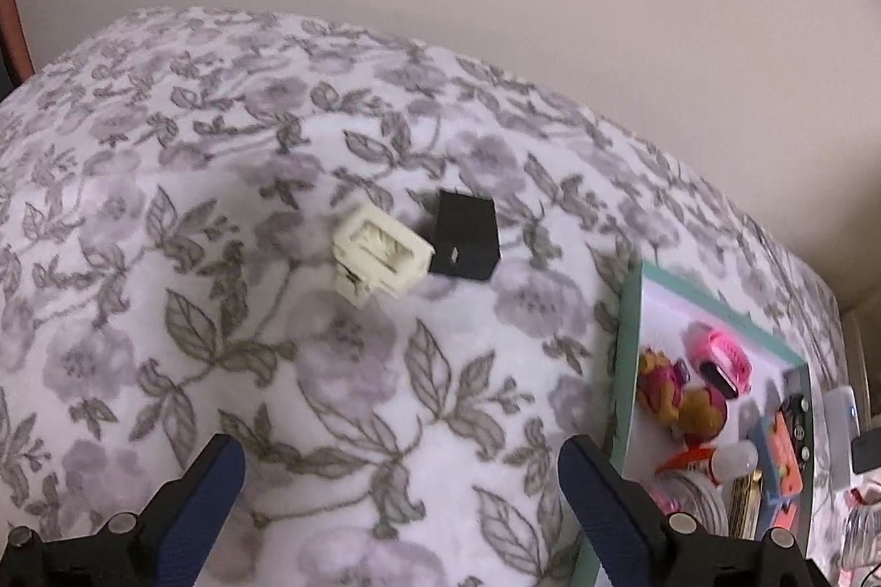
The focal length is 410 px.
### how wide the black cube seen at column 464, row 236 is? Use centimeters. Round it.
approximately 4 cm

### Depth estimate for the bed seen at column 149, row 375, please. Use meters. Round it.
approximately 0.20 m

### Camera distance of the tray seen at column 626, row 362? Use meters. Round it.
approximately 0.22 m

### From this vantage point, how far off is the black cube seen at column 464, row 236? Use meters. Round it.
approximately 0.24 m

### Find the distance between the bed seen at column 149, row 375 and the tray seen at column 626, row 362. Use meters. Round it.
approximately 0.29 m

